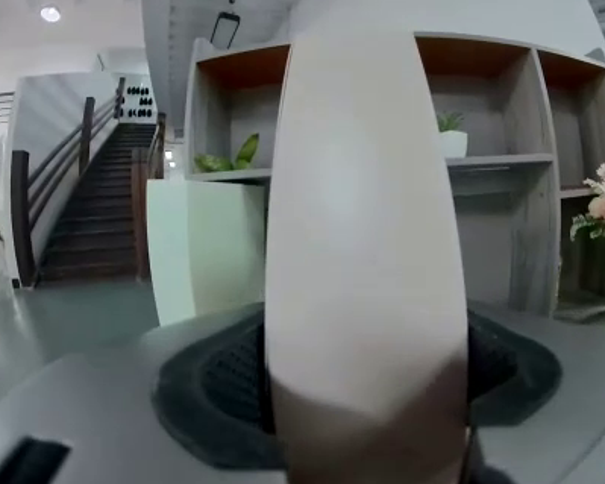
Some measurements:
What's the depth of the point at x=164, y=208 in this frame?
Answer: Approximately 23.2 cm.
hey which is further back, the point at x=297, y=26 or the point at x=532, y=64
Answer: The point at x=297, y=26.
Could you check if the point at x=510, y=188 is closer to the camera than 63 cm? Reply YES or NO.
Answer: YES.
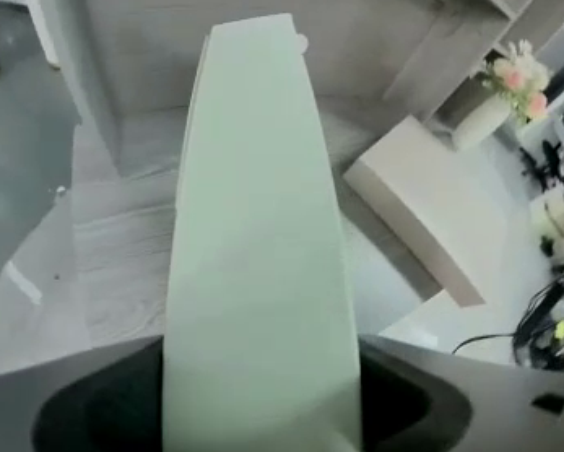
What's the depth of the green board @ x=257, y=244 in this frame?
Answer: Approximately 9.6 cm.
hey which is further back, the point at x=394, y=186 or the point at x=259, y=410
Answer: The point at x=394, y=186.
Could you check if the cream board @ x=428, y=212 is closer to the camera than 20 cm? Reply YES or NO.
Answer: NO.
